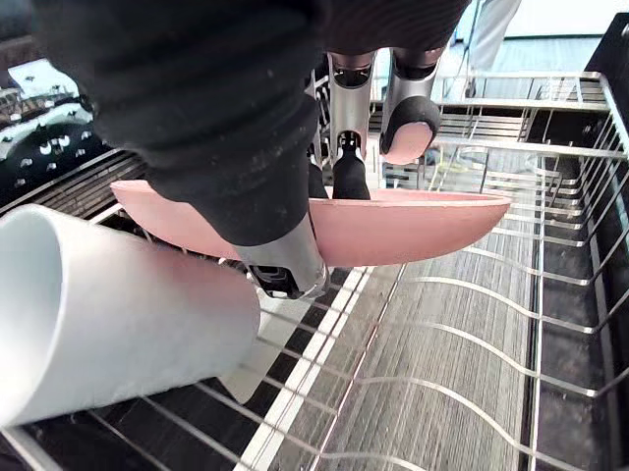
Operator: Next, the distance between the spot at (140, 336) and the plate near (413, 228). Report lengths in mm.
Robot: 114mm
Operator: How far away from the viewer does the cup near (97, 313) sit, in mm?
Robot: About 109mm from the camera.
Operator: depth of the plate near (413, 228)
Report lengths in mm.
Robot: Looks like 95mm.
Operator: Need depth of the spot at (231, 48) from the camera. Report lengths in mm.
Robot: Close to 44mm.
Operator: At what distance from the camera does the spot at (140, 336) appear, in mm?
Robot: Estimated at 122mm.
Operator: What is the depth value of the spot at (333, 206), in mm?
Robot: About 96mm from the camera.
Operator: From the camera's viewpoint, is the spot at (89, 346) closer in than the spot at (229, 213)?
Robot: no
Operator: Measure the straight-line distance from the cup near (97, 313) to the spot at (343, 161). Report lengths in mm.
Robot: Best guess: 121mm.
